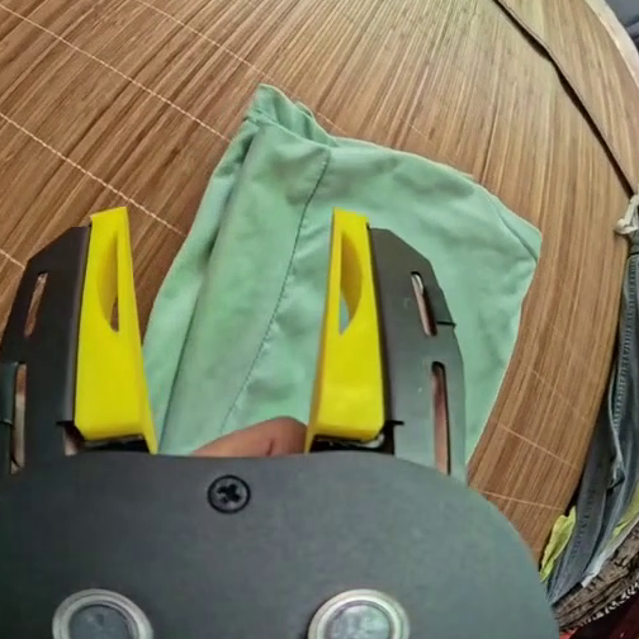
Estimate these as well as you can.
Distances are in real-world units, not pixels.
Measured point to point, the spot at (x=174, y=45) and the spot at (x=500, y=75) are 41.7 cm apart.
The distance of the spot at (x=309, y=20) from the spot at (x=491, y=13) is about 35.6 cm.
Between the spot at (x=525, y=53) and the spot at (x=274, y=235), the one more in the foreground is the spot at (x=274, y=235).
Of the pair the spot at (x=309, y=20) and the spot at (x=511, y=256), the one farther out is the spot at (x=511, y=256).
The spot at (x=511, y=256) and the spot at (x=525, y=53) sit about 37.7 cm from each other.
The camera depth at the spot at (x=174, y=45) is 19.1 cm.
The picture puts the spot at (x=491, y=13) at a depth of 37.4 cm.
